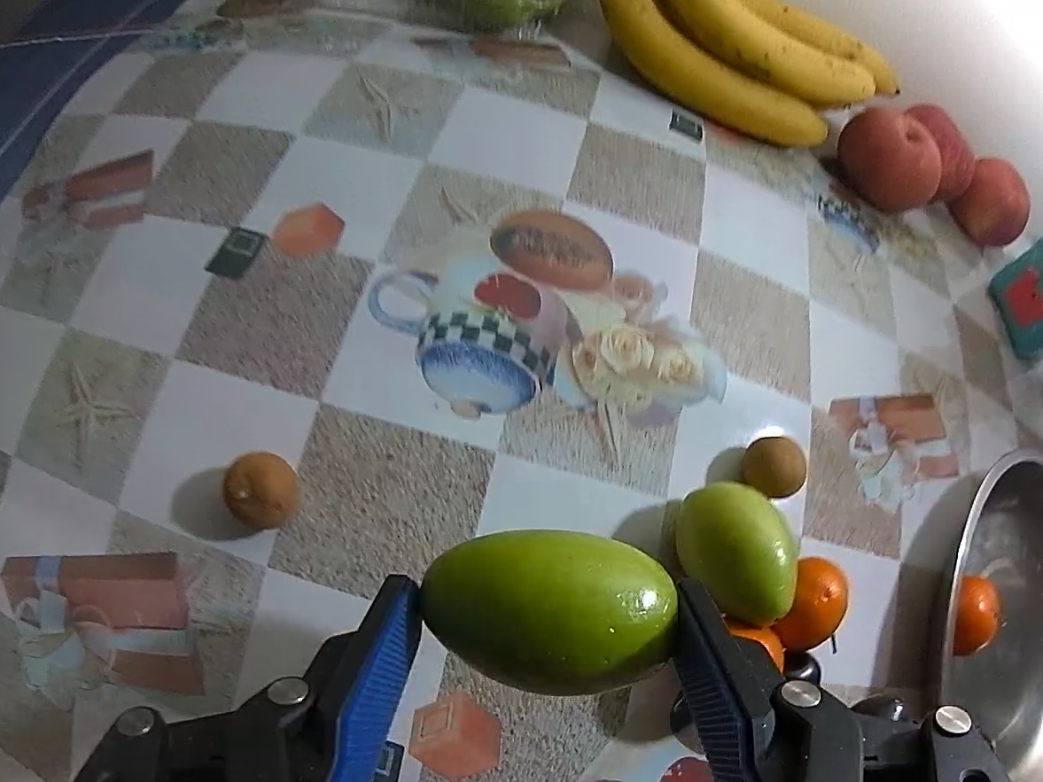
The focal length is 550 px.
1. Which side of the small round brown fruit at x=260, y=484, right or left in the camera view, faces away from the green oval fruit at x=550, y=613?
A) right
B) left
B
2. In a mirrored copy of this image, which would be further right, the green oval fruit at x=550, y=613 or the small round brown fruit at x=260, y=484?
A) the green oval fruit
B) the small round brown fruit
B
